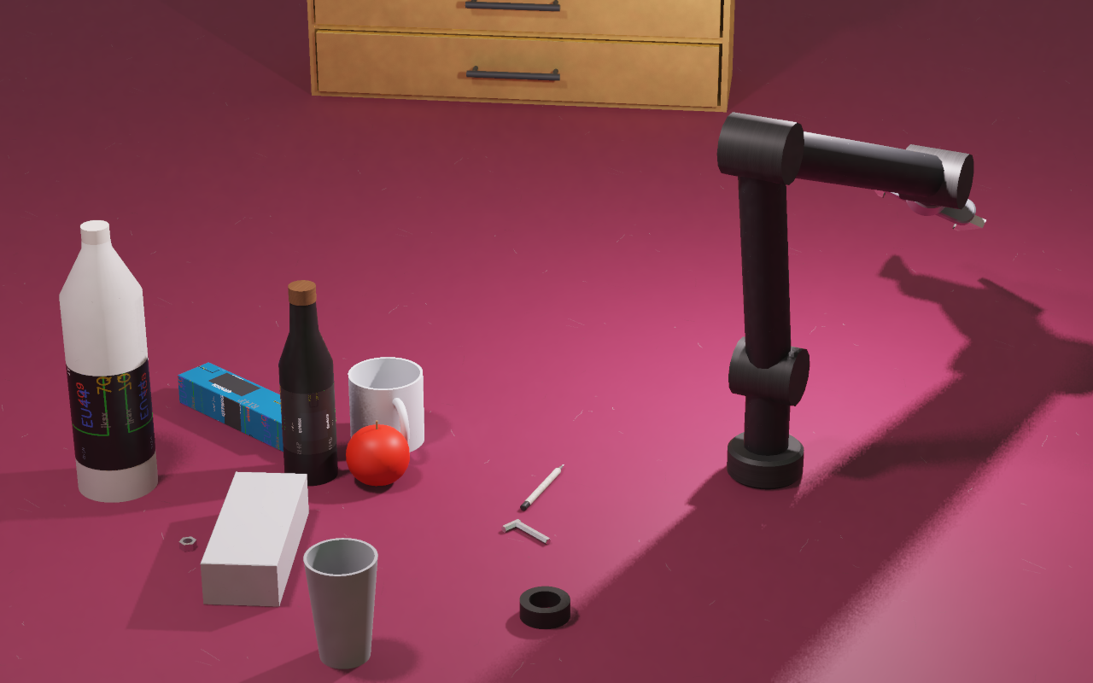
What depth does the camera see the nut at (188, 544) at?
=> approximately 8.0 ft
Depth estimate for the pen at (540, 488), please.
=> approximately 8.3 ft
distance camera the spot at (611, 53)
=> approximately 11.9 ft
camera to the bottle at (108, 373) distance pls
=> approximately 8.1 ft
